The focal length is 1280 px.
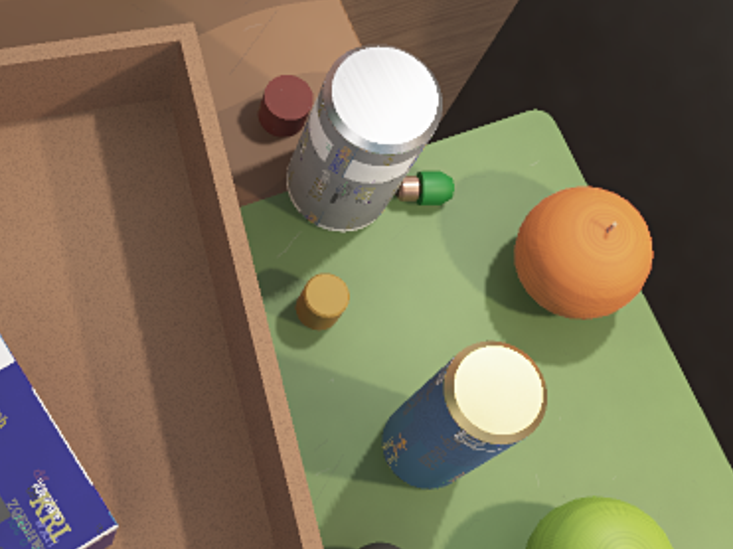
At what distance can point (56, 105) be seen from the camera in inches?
30.27

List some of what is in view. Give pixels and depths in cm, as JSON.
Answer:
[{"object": "can", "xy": [362, 137], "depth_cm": 68.9}, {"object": "box", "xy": [2, 467], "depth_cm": 63.3}]

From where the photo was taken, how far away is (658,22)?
1137 mm

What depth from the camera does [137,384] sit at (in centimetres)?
73.6

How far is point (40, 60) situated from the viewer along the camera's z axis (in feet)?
2.337

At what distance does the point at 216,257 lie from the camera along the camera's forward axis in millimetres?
744

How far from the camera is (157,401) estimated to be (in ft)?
2.413

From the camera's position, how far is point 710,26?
107.8 centimetres
